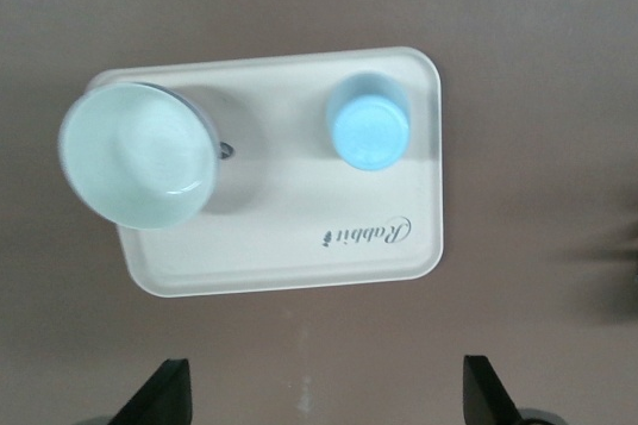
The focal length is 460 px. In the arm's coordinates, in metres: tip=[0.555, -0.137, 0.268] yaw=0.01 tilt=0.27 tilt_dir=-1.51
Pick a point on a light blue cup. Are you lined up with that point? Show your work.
Light blue cup: at (369, 107)
Spot straight below the gripper: (341, 153)
Gap right in the image ≈ 0.022 m
Gap up in the image ≈ 0.058 m
Image right, in the arm's axes = (cos(yaw), sin(yaw)) = (cos(0.01), sin(0.01)) = (1.000, 0.010)
Image up, in the arm's axes = (-sin(yaw), cos(yaw)) = (-0.010, 1.000)
Move = gap right × image right + gap up × image up = 0.022 × (1.000, 0.010) + 0.058 × (-0.010, 1.000) = (0.021, 0.058) m
Goal = tip + move = (0.555, -0.137) + (0.021, 0.058) = (0.576, -0.079) m
Distance to move = √(0.021² + 0.058²) = 0.062 m
Lined up (within 0.02 m)? 0.062 ≥ 0.02, so no
